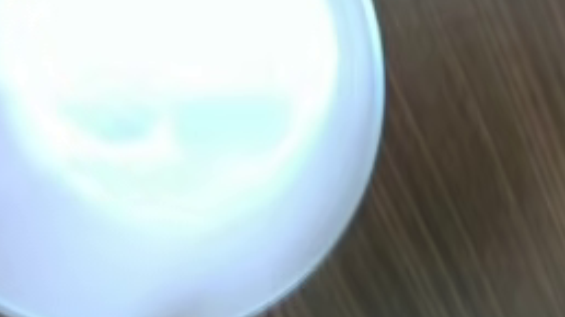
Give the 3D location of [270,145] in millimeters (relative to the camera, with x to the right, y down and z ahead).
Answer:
(-3, -4, 197)

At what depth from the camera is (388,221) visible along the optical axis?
19.9 cm

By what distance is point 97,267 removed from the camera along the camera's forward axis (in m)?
0.188

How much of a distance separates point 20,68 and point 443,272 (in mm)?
131

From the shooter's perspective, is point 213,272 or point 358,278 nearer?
point 213,272

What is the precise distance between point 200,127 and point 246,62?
0.074ft

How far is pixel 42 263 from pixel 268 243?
0.186 ft

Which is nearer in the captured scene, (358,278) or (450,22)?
(450,22)

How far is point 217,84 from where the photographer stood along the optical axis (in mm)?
196

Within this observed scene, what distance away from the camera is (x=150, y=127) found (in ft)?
0.662

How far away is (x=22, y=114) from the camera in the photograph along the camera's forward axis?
0.205 meters

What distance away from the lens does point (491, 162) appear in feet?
0.626

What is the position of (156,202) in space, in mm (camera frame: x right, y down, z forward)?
(-35, 13, 206)

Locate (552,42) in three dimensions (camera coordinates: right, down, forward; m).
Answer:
(0.070, -0.030, 0.180)

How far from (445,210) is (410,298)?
29mm

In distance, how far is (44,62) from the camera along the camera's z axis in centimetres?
20.2

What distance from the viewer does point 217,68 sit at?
0.195 m

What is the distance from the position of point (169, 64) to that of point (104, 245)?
0.052 m

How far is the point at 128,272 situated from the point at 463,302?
0.094 metres

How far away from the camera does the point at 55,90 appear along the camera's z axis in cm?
20.3
